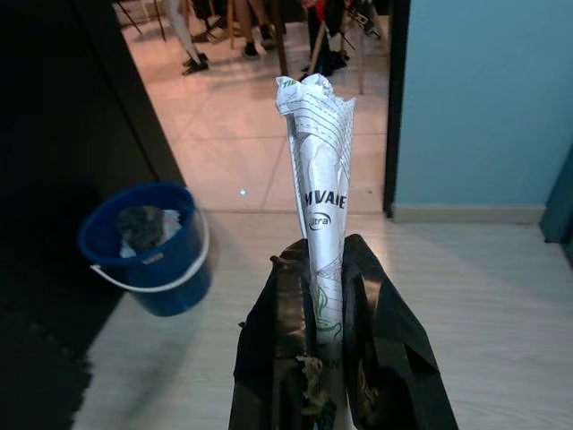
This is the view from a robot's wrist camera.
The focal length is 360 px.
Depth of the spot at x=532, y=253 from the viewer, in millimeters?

~954 mm.

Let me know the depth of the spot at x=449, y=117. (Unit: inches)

~34.5 in.

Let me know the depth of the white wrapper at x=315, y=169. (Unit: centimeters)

~8.4 cm.

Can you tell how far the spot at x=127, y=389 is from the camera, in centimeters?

~88.4 cm.

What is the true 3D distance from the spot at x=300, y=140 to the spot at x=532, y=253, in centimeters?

~108.6 cm.

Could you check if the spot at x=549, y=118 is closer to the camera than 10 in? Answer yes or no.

No.

